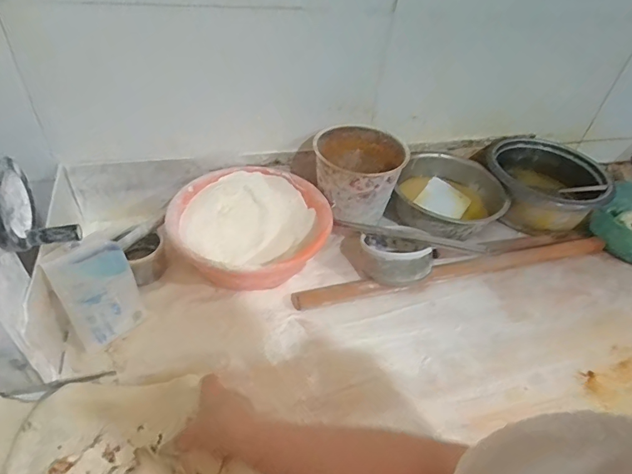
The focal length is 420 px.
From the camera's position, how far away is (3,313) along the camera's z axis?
486mm

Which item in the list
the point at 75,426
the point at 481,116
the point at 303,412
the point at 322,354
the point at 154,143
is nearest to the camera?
the point at 75,426

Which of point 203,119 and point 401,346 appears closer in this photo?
point 401,346

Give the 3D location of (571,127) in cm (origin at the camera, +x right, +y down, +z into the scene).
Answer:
(69.8, -29.9, 115.4)

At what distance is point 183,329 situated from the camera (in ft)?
2.221

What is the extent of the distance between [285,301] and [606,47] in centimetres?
71.6

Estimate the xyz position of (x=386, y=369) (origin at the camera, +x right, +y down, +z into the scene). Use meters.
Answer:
(0.111, 0.209, 0.669)

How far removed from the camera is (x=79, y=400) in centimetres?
53.8

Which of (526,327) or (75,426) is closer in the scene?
(75,426)

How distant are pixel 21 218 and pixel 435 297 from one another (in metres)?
0.623

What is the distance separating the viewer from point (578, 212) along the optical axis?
2.700 feet

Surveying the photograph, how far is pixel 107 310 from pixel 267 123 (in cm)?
43.5

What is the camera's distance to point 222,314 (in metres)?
0.711

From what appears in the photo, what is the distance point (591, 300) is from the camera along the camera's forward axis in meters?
0.786

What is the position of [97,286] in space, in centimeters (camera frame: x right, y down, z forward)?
(-33.0, 7.5, 63.6)

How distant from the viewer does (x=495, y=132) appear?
1.358m

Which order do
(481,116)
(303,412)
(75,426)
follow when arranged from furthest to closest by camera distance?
1. (481,116)
2. (303,412)
3. (75,426)

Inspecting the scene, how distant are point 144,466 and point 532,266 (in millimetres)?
744

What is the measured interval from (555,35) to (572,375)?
0.615 m

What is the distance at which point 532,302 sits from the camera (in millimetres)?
773

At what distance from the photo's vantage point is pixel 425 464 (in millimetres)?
356

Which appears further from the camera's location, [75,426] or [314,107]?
[314,107]

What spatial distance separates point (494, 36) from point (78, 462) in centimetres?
111.9
